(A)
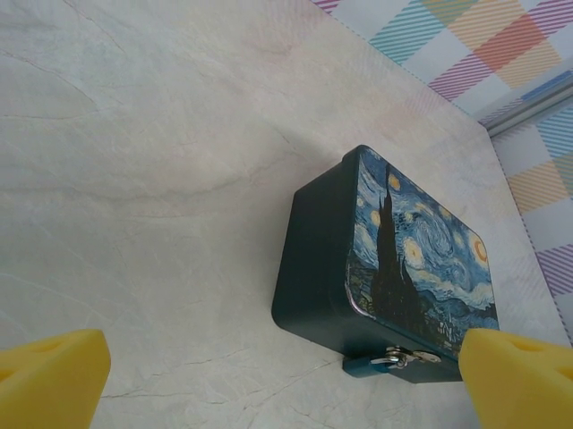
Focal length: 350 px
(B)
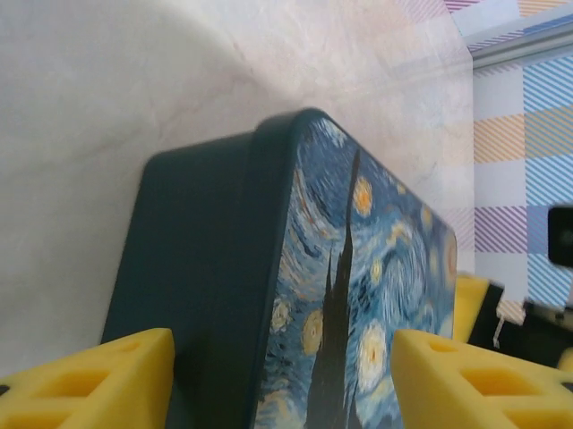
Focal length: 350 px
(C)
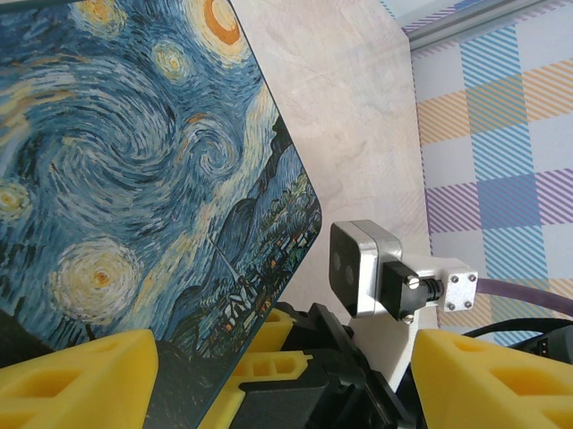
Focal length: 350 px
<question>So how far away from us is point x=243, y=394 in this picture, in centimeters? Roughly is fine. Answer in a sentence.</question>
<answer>Point x=243, y=394 is at a depth of 13cm.</answer>
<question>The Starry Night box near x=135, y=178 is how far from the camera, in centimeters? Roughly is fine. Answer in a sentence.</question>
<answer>The estimated depth of the Starry Night box near x=135, y=178 from the camera is 10cm.</answer>
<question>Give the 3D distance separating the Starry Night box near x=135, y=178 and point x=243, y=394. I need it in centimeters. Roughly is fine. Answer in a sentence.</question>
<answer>Between the Starry Night box near x=135, y=178 and point x=243, y=394, the distance is 9cm.</answer>
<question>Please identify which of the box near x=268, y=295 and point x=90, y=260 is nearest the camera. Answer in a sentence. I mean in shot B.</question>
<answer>Depth-wise, of the box near x=268, y=295 and point x=90, y=260, the nearer is the box near x=268, y=295.</answer>
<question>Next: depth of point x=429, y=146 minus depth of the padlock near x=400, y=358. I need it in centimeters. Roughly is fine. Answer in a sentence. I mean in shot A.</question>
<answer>Relative to the padlock near x=400, y=358, point x=429, y=146 is further back by 29cm.</answer>
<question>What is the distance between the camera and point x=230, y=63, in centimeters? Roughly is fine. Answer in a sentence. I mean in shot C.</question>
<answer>The range from the camera to point x=230, y=63 is 14cm.</answer>
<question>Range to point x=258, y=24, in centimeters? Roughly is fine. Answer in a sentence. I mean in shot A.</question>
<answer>The distance from the camera to point x=258, y=24 comes out to 37cm.</answer>
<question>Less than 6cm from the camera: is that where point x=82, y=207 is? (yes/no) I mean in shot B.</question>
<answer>no</answer>
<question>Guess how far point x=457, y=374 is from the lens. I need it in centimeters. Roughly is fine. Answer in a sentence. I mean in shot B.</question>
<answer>Along the camera's viewing axis, point x=457, y=374 is 7cm out.</answer>
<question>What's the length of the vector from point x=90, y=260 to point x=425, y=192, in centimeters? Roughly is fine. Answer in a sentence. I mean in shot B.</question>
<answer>In the real scene, point x=90, y=260 and point x=425, y=192 are separated by 37cm, point to point.</answer>
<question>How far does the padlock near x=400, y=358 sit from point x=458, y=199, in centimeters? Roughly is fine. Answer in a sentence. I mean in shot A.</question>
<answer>Going straight from point x=458, y=199 to the padlock near x=400, y=358 covers 36cm.</answer>
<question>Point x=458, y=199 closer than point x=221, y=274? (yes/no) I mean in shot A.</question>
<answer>no</answer>
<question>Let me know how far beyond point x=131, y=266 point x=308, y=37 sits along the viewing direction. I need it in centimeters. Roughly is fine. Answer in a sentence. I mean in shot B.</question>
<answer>The extra depth of point x=308, y=37 over point x=131, y=266 is 11cm.</answer>
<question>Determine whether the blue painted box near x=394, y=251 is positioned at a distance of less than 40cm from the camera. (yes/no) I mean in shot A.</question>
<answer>yes</answer>
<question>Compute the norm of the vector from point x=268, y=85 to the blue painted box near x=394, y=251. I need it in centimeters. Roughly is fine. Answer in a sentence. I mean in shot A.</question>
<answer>A straight line from point x=268, y=85 to the blue painted box near x=394, y=251 would be 21cm long.</answer>
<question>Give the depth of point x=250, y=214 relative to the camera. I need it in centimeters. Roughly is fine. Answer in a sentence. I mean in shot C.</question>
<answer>The distance from the camera to point x=250, y=214 is 14cm.</answer>
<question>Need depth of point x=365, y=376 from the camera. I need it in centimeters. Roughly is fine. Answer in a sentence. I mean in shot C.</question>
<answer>From where the picture was taken, point x=365, y=376 is about 16cm away.</answer>
